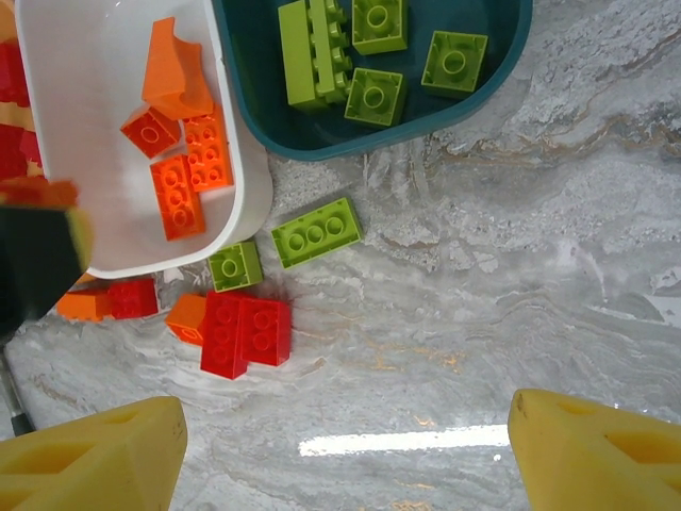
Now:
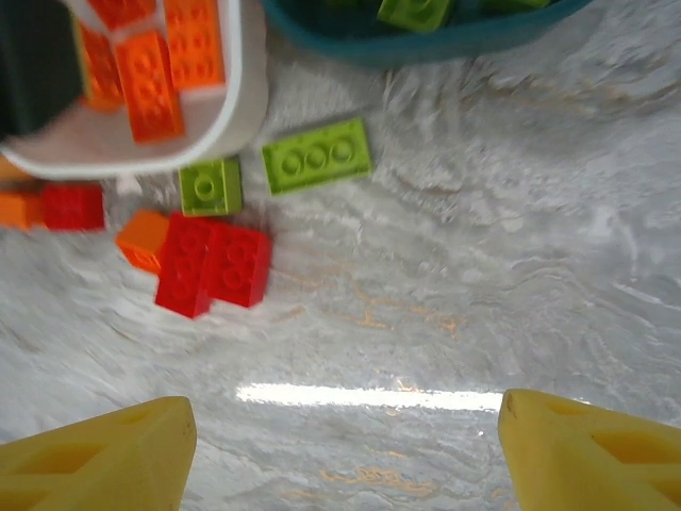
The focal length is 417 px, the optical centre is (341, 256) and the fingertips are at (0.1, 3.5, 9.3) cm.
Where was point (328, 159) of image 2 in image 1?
[325, 233]
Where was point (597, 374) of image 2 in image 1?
[591, 391]
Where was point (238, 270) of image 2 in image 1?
[265, 334]
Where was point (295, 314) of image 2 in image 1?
[318, 366]
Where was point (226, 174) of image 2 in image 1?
[244, 253]
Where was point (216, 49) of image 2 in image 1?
[224, 158]
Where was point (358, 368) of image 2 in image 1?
[378, 409]
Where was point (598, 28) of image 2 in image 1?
[528, 94]
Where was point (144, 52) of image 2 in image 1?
[172, 170]
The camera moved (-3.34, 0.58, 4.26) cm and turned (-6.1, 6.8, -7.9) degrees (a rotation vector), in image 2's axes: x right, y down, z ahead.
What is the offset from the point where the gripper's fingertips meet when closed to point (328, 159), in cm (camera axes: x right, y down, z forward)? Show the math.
In image 1: (325, 233)
Lens distortion: small
Without the rotation = (325, 233) rotated by (6.1, -6.8, 7.9) degrees = (281, 182)
Parallax in x = 281 - 328 = -47 px
Pixels from centre = 281 - 341 = -60 px
Depth = (focal length * move right - pixels from centre * move ahead) / parallax = (417 * (-3.34) - (-60) * 4.26) / (-47) = (-1392.78 - (-255.6)) / (-47) = -1137.18 / (-47) = 24.2 cm
Right of the camera = (x - centre x) * depth / focal length = (328 - 341) * 24.2 / 417 = -0.8 cm
Down from the camera = (y - centre y) * depth / focal length = (159 - 256) * 24.2 / 417 = -5.6 cm
From the fingertips = (right, down, depth) - fingertips = (-0.8, -5.6, 24.2) - (0.1, 3.5, 9.3) = (-0.9, -9.1, 14.9) cm
Between the fingers? no
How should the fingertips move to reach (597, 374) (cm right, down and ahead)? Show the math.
In image 1: (591, 391)
Lens distortion: small
Without the rotation = (591, 391) rotated by (6.1, -6.8, 7.9) degrees = (506, 364)
Parallax in x = 506 - 597 = -91 px
Pixels from centre = 506 - 341 = 165 px
Depth = (focal length * move right - pixels from centre * move ahead) / parallax = (417 * (-3.34) - 165 * 4.26) / (-91) = (-1392.78 - 702.9) / (-91) = -2095.68 / (-91) = 23.0 cm
Right of the camera ≈ 14.3 cm
Down from the camera ≈ 6.6 cm
From the fingertips = (right, down, depth) - fingertips = (14.3, 6.6, 23.0) - (0.1, 3.5, 9.3) = (14.2, 3.1, 13.7) cm
Between the fingers? no
